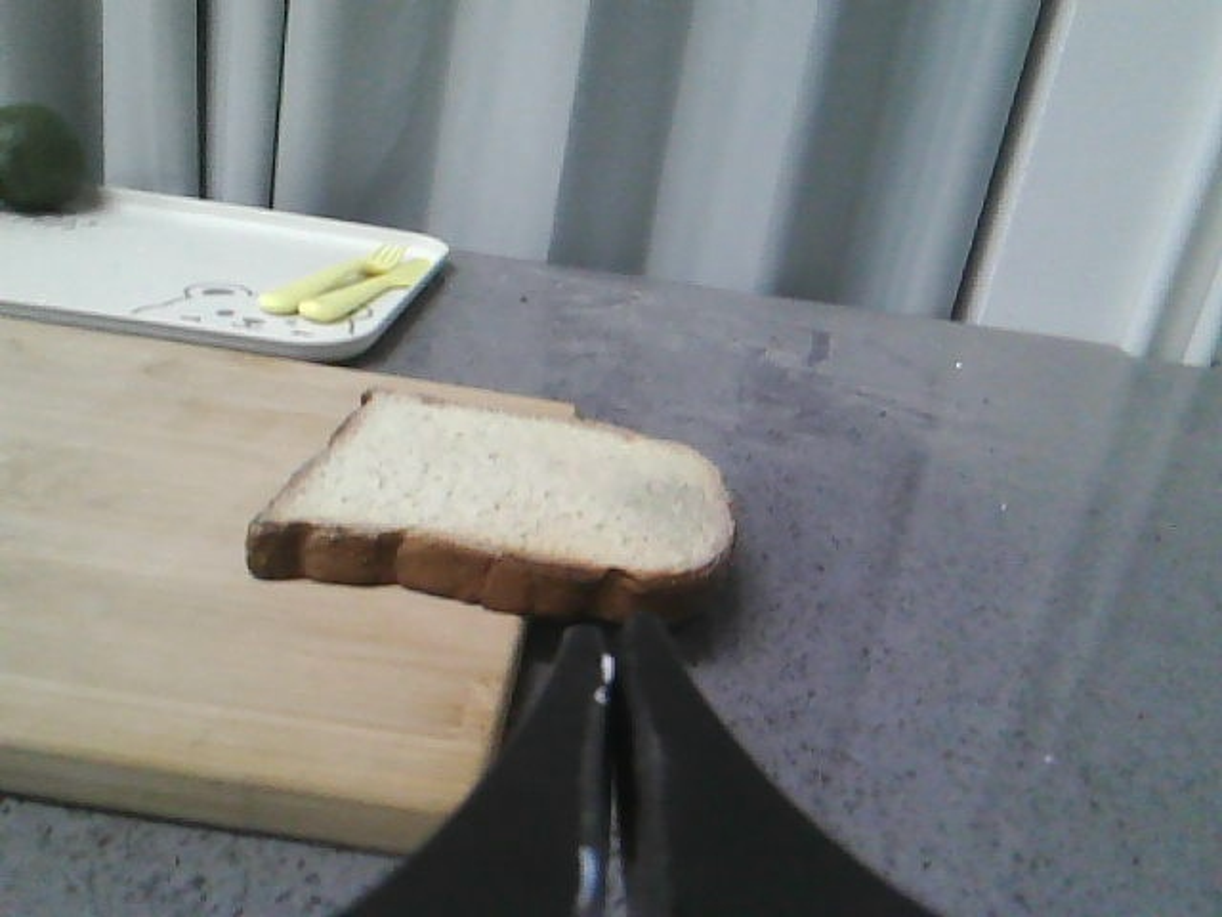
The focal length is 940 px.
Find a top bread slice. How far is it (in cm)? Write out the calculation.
Position in the image: (520, 514)
Edge pixels: (291, 480), (732, 541)
Apparent span = √((732 - 291)² + (541 - 480)²) = 445 px
True span ≈ 13.6 cm
Distance = focal length · true span / apparent span = 940 · 13.6 / 445 = 28.7 cm
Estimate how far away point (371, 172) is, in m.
0.77
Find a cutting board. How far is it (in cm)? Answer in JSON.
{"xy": [176, 686], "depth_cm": 22.3}
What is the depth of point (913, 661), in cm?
30.2
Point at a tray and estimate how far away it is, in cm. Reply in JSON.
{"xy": [159, 266], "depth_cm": 57.4}
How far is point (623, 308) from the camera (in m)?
0.65
